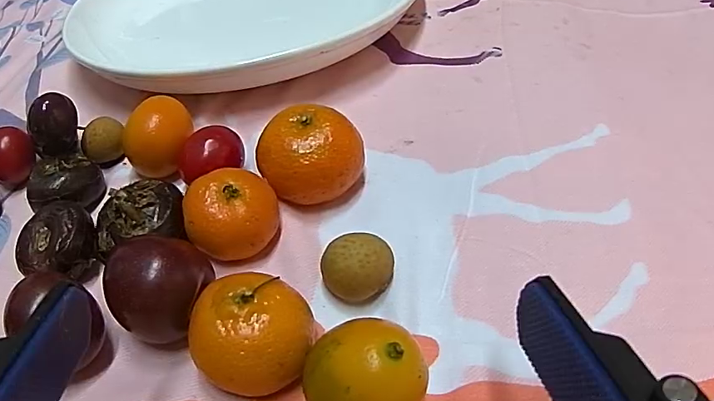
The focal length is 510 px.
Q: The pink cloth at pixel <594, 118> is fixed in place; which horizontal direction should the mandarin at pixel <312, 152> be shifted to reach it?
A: Right.
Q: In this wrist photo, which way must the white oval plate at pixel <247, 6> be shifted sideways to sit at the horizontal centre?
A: Right.
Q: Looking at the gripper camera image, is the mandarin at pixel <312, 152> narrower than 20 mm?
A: Nope.
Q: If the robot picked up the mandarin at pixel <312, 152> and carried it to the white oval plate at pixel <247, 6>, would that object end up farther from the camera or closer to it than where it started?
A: Farther.
